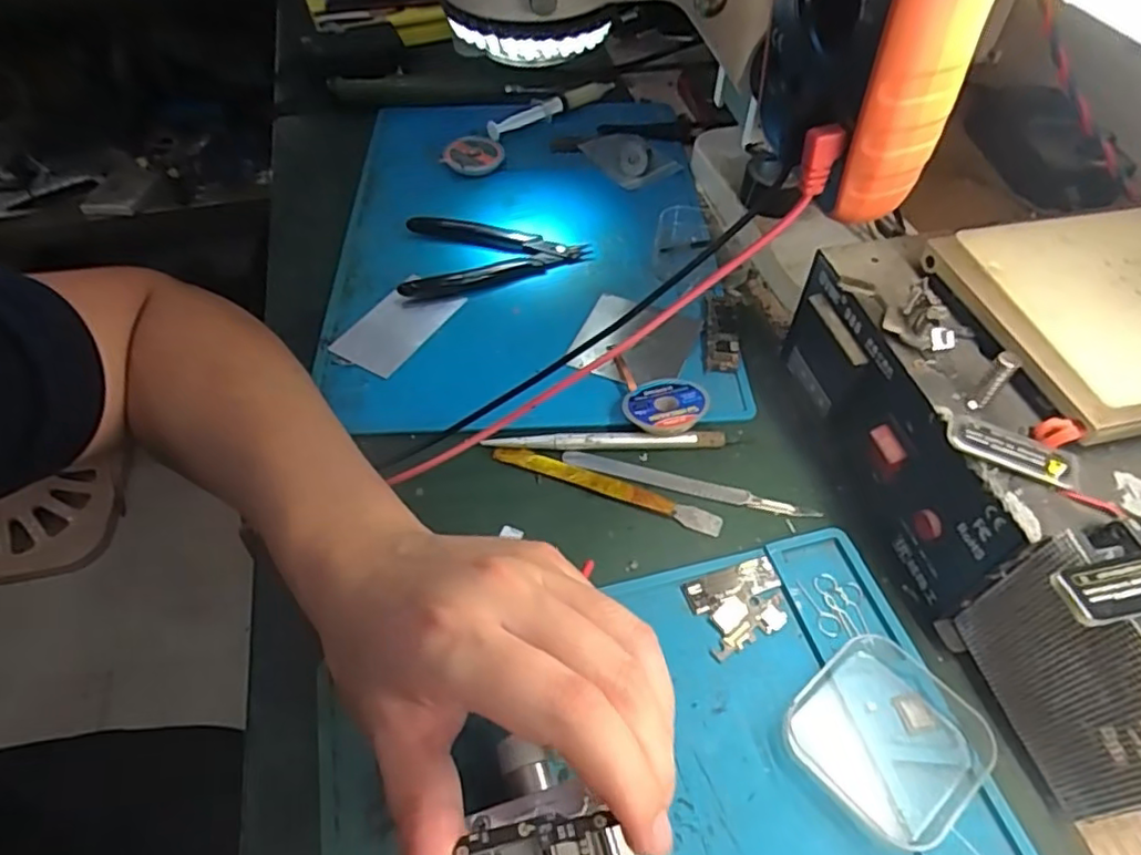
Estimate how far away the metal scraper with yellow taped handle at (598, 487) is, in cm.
34.9
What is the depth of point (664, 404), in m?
0.361
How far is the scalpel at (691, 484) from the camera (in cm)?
35.0
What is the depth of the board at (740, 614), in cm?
30.6
